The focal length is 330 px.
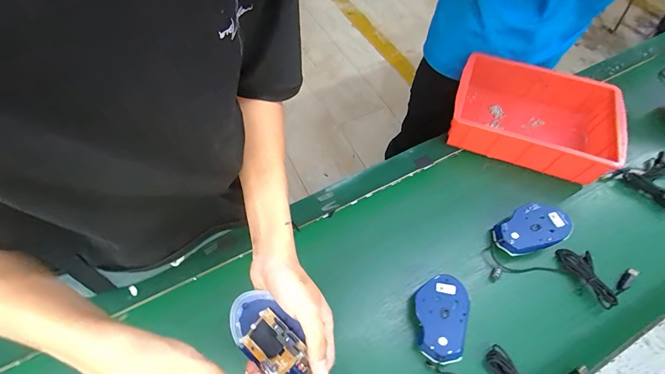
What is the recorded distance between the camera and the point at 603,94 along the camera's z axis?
61.4 centimetres

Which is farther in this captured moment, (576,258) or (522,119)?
(522,119)

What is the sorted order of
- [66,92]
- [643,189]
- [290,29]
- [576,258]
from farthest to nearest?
[643,189] > [576,258] > [290,29] > [66,92]

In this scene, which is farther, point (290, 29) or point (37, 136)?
point (290, 29)

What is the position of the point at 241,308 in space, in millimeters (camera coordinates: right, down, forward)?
(-98, 130, 353)

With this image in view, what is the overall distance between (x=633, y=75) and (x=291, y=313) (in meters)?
1.01

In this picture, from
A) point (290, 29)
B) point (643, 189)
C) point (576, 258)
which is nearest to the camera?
point (290, 29)

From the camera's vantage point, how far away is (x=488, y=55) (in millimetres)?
670

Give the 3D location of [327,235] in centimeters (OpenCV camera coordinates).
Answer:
(-0.9, 8.6, 58.2)

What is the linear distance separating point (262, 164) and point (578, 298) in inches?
21.33

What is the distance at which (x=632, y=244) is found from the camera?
1.972 ft

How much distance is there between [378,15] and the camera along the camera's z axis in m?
1.95

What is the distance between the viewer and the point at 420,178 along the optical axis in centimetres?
64.8

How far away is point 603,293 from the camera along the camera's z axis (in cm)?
50.5

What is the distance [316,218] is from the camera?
596mm

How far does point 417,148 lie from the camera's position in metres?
0.66

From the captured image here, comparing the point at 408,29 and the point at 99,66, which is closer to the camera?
the point at 99,66

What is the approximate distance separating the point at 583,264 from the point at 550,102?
13.15 inches

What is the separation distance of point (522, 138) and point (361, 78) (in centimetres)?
137.3

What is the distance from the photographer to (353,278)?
0.54 metres

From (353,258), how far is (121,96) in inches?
17.13

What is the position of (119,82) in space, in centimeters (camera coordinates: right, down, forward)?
(-12.7, -6.3, 19.6)
